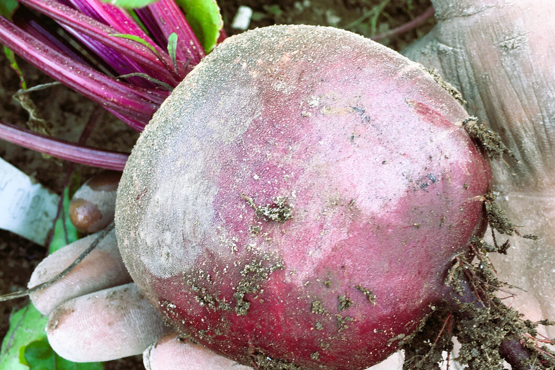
Am I right that the red beet at (301, 201) is wider than 0.04 meters? Yes.
What's the camera's distance to the green beet leaf at (201, 14)? Approx. 0.205 meters.
The red beet at (301, 201) from the green beet leaf at (201, 14), distance? Approx. 0.073 meters.
